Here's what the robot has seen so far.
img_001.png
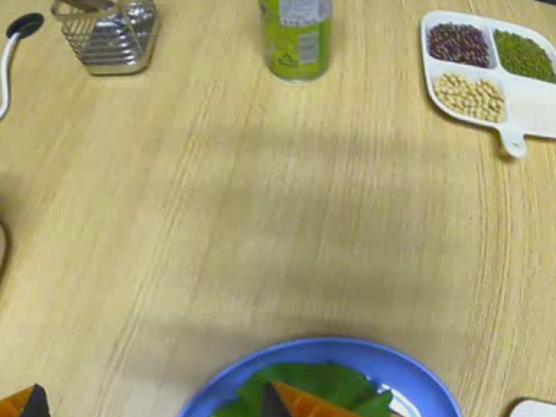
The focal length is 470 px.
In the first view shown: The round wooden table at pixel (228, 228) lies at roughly 385 millimeters from the camera.
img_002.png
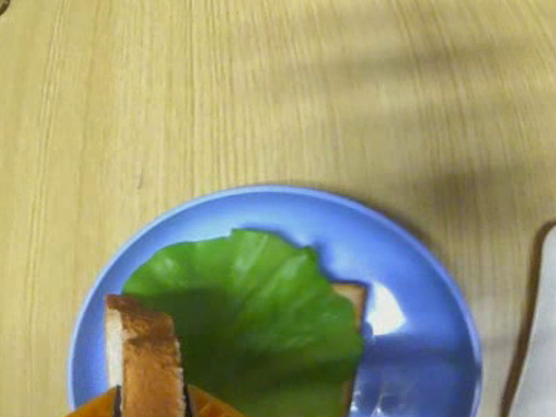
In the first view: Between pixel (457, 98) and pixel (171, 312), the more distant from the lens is pixel (457, 98).
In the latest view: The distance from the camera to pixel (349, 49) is 267 millimeters.
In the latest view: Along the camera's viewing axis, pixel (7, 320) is 294 millimeters out.
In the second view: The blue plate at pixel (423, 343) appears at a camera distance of 205 millimeters.
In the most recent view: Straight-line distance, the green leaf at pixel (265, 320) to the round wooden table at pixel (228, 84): 166 millimeters.
